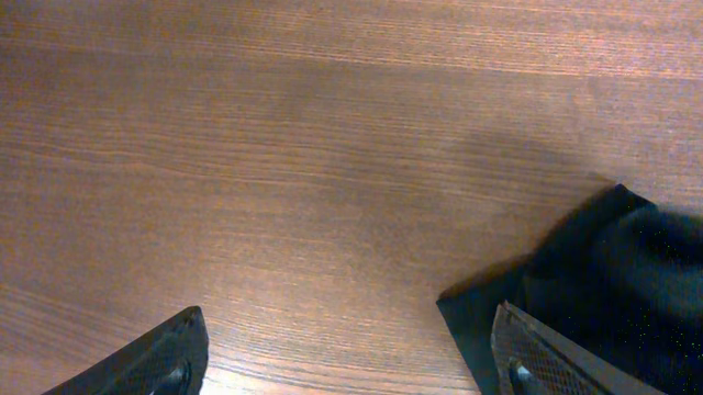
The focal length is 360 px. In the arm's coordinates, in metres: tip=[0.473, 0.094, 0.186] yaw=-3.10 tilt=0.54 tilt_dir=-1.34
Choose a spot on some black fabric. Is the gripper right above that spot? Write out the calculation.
Black fabric: at (609, 281)
Going straight down, the gripper lands at: (377, 257)
Gap right in the image ~ 0.176 m
Gap up in the image ~ -0.015 m
Image right, in the arm's axes = (cos(yaw), sin(yaw)) = (cos(-3.10), sin(-3.10)) = (-0.999, -0.042)
Image up, in the arm's axes = (-sin(yaw), cos(yaw)) = (0.042, -0.999)
Move = gap right * image right + gap up * image up = 0.176 * (-0.999, -0.042) + (-0.015) * (0.042, -0.999) = (-0.176, 0.008) m
Target = tip + move = (0.473, 0.094) + (-0.176, 0.008) = (0.297, 0.102) m
Distance to move = sqrt((-0.176)**2 + 0.008**2) = 0.176 m
Lined up (within 0.02 m)? 0.176 >= 0.02, so no
